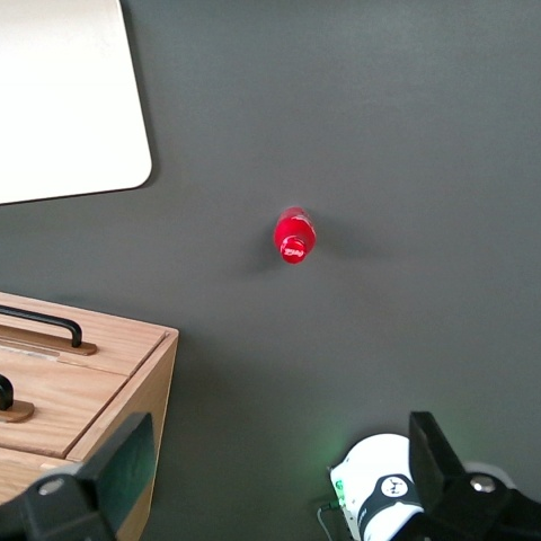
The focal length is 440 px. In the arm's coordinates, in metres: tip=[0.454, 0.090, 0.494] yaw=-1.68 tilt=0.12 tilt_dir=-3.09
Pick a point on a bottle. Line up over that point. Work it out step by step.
Bottle: pixel (294, 236)
Spot straight below the gripper: (289, 244)
Error right in the image ≈ 0.006 m
Error up in the image ≈ 0.009 m
Image right, in the arm's axes = (cos(yaw), sin(yaw)) = (cos(-1.68), sin(-1.68)) = (-0.109, -0.994)
Image up, in the arm's axes = (-sin(yaw), cos(yaw)) = (0.994, -0.109)
Move = error right × image right + error up × image up = 0.006 × (-0.109, -0.994) + 0.009 × (0.994, -0.109) = (0.008, -0.007) m
New position = tip + move = (0.454, 0.090) + (0.008, -0.007) = (0.462, 0.083) m
Length of the move = √(0.008² + (-0.007)²) = 0.011 m
Lined up to begin with (within 0.02 m)? 0.011 < 0.02, so yes
